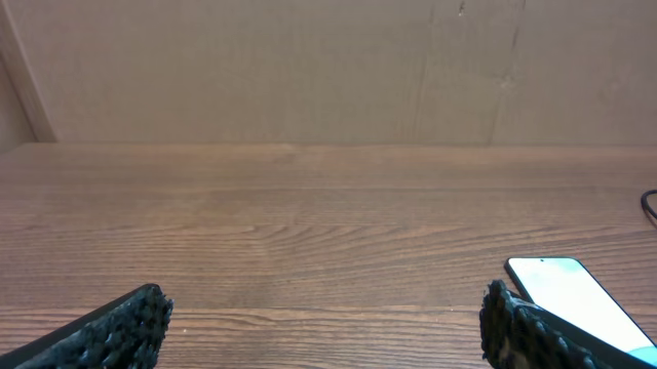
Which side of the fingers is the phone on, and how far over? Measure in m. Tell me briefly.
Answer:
Close to 0.221 m right.
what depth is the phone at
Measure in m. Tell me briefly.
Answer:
It's about 0.321 m away.
